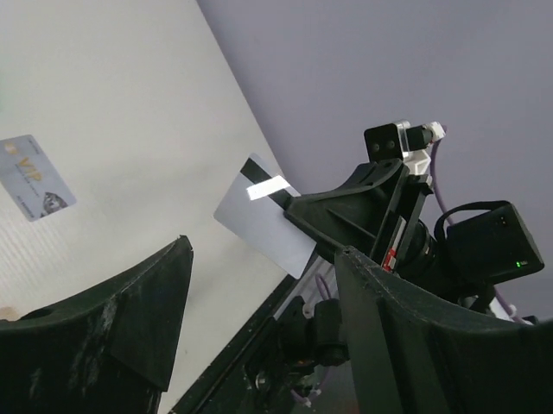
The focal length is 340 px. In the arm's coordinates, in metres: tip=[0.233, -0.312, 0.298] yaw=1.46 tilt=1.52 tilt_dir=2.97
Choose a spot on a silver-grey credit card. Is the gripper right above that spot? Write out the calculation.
Silver-grey credit card: at (29, 177)
Where the gripper would land: (16, 348)
Offset right in the picture: about -0.053 m, after correcting for the viewing angle (in raw pixels, the point is right of the landing spot)
Offset up in the picture: about 0.157 m
Picture right, in the arm's axes = (cos(yaw), sin(yaw)) = (cos(1.46), sin(1.46)) = (0.111, 0.994)
Picture up, in the arm's axes = (-sin(yaw), cos(yaw)) = (-0.994, 0.111)
Move = offset right * picture right + offset up * picture up = -0.053 * (0.111, 0.994) + 0.157 * (-0.994, 0.111) = (-0.162, -0.035) m
Goal = tip + move = (0.233, -0.312) + (-0.162, -0.035) = (0.071, -0.347) m
Distance to move = sqrt((-0.162)^2 + (-0.035)^2) = 0.166 m
Lined up (within 0.02 m)? 0.166 >= 0.02, so no
